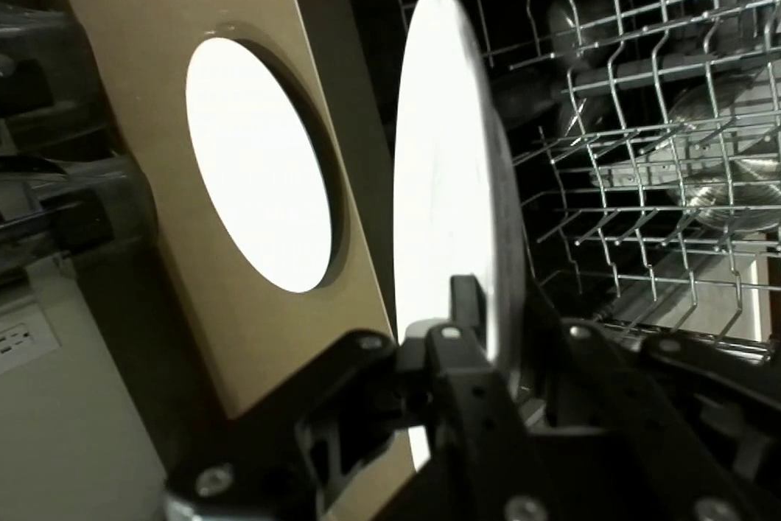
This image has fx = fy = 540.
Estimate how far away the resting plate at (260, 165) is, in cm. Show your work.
Real size ≈ 19.7 cm
Edge pixels: (210, 38), (307, 291)
Size in the image = sqrt((307 - 210)^2 + (291 - 38)^2) = 271 px
Depth = focal length * real size / size in the image = 540 * 19.7 / 271 = 39.3 cm
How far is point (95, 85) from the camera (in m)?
0.692
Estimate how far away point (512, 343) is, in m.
0.144
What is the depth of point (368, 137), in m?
0.366
